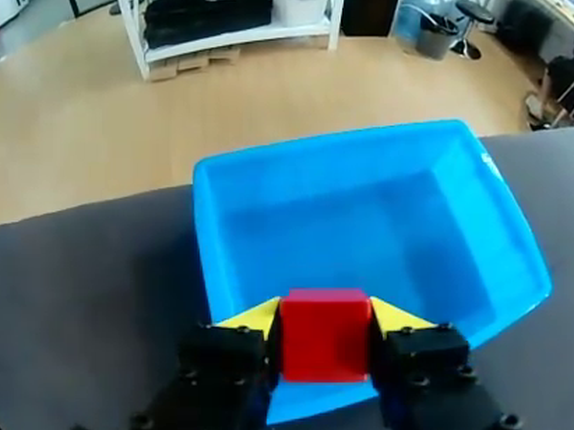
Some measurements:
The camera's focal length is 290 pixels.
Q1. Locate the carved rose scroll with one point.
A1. No carved rose scroll in view, so I can't say.

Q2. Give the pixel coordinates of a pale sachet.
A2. I don't see any pale sachet in this image.

Q3. I'd like to know which is nearer the camera: the red cube or pixel (277,183).
A3. the red cube

